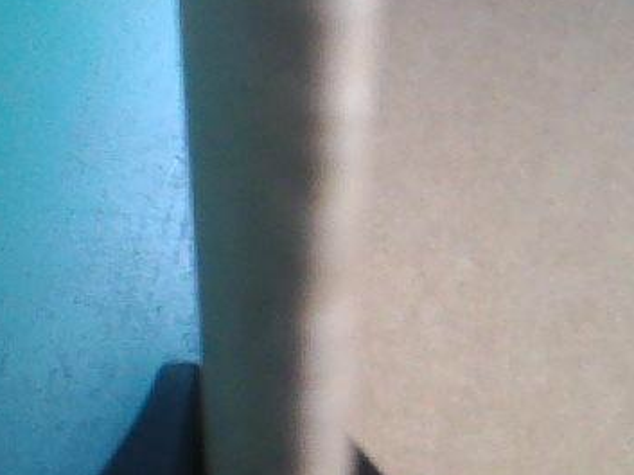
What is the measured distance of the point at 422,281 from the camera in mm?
357

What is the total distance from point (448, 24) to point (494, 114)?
0.142ft

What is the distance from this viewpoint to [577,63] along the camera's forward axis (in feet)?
1.296

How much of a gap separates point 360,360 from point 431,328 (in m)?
0.032

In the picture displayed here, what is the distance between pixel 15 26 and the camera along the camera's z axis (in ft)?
1.146

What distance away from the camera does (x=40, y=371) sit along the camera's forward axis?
0.313 metres

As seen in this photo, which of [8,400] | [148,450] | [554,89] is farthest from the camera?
[554,89]

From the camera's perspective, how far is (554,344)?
0.362 metres

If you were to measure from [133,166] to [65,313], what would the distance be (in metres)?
0.064

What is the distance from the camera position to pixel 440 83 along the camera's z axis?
14.87 inches

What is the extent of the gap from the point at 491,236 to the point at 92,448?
176 mm

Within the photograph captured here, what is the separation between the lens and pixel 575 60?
0.395 meters

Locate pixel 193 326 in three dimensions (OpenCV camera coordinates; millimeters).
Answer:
(-46, 33, 332)

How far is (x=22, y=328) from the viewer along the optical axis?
0.316 m

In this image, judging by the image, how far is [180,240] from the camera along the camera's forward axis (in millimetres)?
340

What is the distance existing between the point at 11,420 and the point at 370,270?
145 mm

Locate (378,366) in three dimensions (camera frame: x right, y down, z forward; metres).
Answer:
(0.023, 0.048, 0.342)

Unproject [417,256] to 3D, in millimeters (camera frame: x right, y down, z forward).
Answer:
(39, 7, 359)

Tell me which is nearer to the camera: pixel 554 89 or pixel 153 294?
pixel 153 294

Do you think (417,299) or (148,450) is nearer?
(148,450)

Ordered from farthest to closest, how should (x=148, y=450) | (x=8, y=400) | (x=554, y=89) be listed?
(x=554, y=89)
(x=8, y=400)
(x=148, y=450)

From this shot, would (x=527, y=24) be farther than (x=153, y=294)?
Yes

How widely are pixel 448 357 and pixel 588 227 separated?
0.084 m
